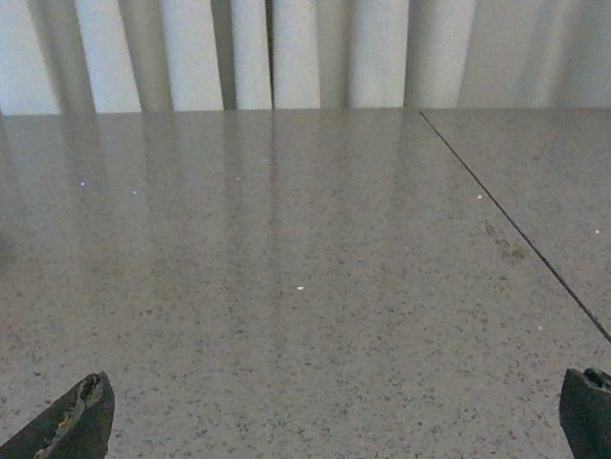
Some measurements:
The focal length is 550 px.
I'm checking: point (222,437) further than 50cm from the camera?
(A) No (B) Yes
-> A
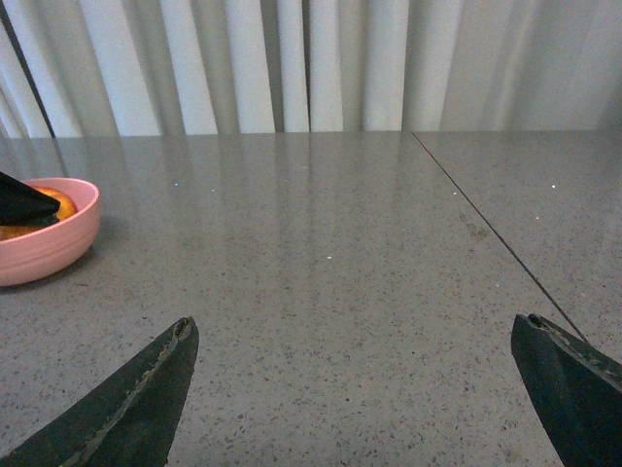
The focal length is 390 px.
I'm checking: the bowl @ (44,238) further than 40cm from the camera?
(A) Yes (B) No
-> B
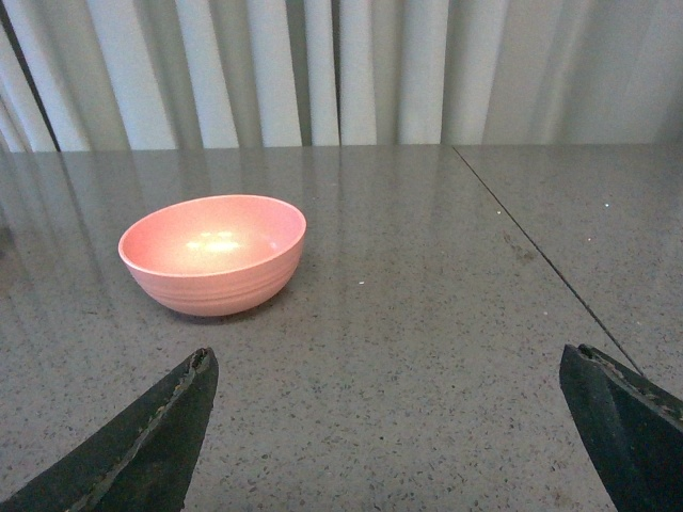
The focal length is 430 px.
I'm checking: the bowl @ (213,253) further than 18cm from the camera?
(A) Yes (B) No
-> A
